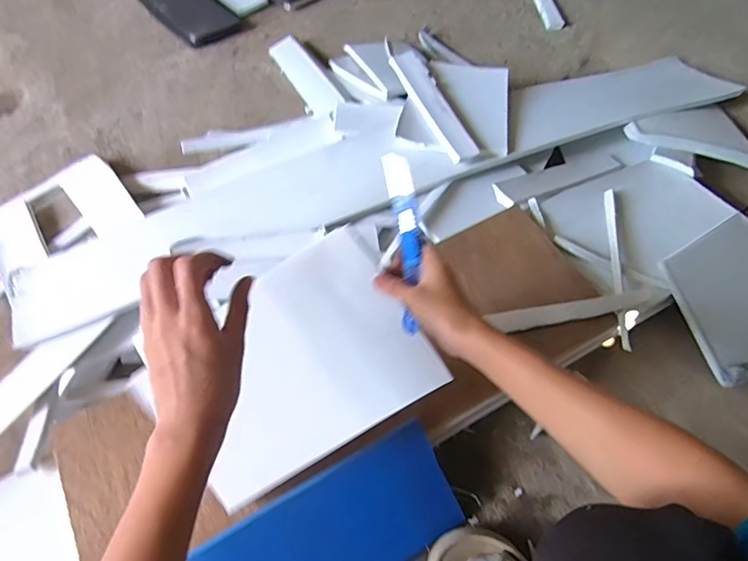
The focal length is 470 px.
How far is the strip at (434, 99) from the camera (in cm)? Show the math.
Edges: (401, 53), (467, 161)
Actual size parallel to the image plane ≈ 22.5 cm
Size in the image = √((467 − 401)² + (161 − 53)²) = 127 px
Distance = focal length × actual size ÷ size in the image = 470 × 22.5 ÷ 127 = 83.3 cm
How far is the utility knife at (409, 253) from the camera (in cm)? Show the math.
Edges: (394, 153), (417, 332)
Actual size parallel to the image plane ≈ 17.5 cm
Size in the image = √((417 − 394)² + (332 − 153)²) = 180 px
Distance = focal length × actual size ÷ size in the image = 470 × 17.5 ÷ 180 = 45.7 cm
